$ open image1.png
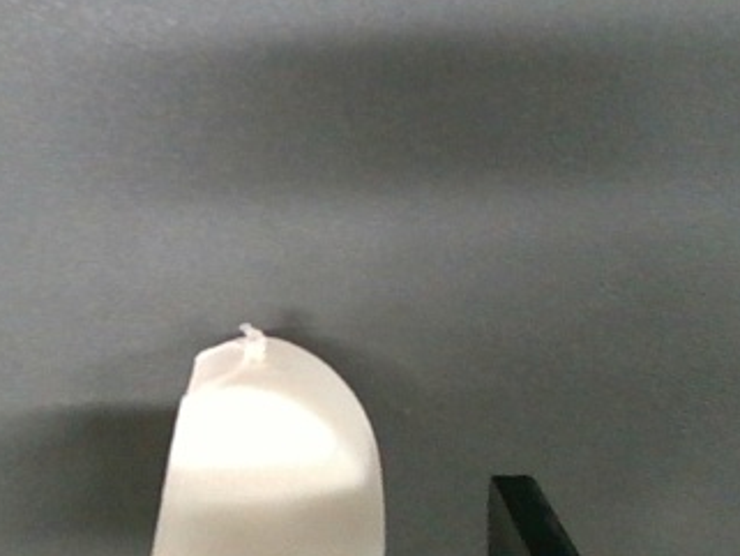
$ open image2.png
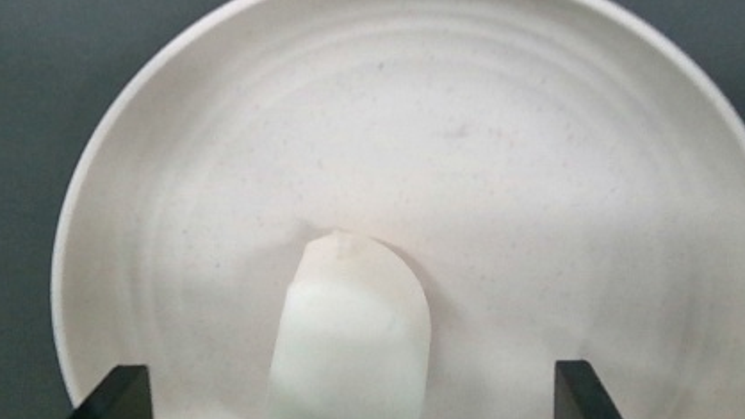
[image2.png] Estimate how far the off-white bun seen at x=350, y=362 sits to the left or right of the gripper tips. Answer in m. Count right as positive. -0.003
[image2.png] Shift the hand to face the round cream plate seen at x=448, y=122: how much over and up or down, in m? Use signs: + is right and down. (0.024, -0.066)
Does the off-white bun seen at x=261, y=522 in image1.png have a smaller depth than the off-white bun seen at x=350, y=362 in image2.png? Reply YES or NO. YES
